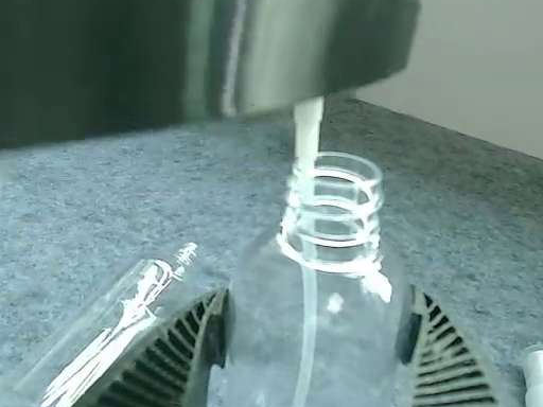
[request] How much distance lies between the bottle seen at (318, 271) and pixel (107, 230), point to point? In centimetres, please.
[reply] 22.8 cm
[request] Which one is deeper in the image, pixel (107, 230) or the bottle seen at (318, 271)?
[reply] pixel (107, 230)
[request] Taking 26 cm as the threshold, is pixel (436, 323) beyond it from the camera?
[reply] no
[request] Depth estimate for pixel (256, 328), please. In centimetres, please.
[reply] 11.4 cm
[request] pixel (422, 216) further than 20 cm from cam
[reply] yes
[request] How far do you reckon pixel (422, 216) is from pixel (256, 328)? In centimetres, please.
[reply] 24.8 cm
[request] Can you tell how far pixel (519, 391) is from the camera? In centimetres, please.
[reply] 22.6 cm
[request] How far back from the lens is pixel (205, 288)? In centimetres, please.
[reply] 26.8 cm
